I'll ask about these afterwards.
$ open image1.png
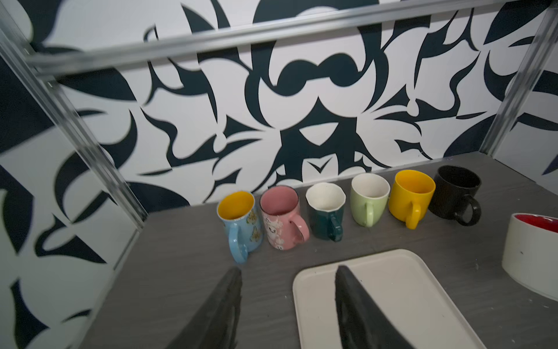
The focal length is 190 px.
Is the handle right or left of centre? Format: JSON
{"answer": "right"}

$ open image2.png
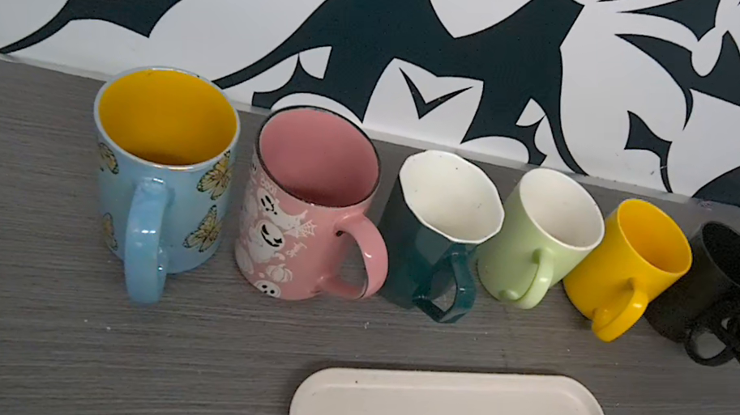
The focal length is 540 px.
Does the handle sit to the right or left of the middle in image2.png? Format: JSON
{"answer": "left"}

